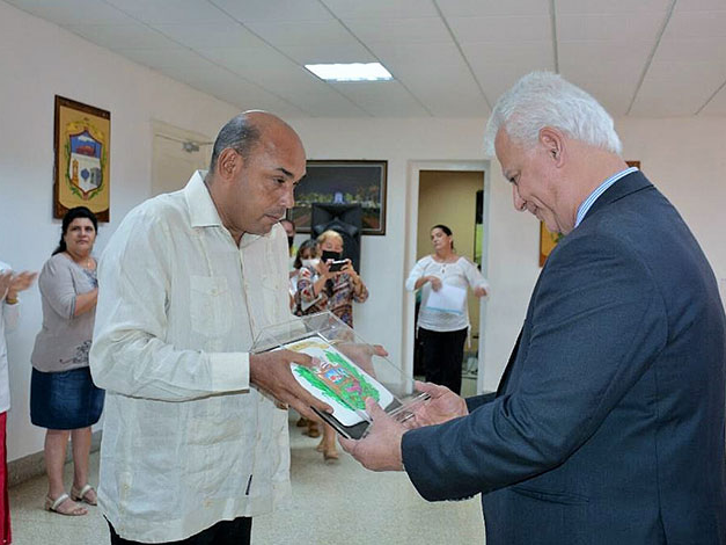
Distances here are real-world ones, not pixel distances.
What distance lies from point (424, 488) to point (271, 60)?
472cm

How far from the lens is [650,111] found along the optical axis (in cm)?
694

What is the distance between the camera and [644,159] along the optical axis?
7240 millimetres

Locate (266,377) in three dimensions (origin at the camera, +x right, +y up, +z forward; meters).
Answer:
(-0.21, -0.23, 1.66)

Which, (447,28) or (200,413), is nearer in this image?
(200,413)

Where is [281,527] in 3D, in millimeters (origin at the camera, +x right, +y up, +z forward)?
(-434, -1362, 4036)

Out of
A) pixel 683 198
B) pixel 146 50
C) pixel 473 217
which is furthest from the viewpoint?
pixel 473 217

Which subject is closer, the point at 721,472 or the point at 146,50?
the point at 721,472

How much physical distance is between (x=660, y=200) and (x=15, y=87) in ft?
13.5

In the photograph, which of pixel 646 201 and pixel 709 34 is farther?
pixel 709 34

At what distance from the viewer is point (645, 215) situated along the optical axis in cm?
126

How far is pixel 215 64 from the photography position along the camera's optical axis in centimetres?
571

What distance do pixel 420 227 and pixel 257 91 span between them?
15.0 ft

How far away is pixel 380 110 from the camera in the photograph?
293 inches

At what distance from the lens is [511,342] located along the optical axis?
24.9ft

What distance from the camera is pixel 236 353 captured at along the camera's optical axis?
170 centimetres

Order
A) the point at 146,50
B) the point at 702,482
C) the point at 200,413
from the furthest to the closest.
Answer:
1. the point at 146,50
2. the point at 200,413
3. the point at 702,482

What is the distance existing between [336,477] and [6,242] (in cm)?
252

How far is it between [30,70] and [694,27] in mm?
3929

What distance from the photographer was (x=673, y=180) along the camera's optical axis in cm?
719

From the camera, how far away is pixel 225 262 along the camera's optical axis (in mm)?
1881

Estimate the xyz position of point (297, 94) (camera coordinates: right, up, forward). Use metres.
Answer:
(-0.60, 1.60, 6.80)

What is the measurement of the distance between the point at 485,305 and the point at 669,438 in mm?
6450
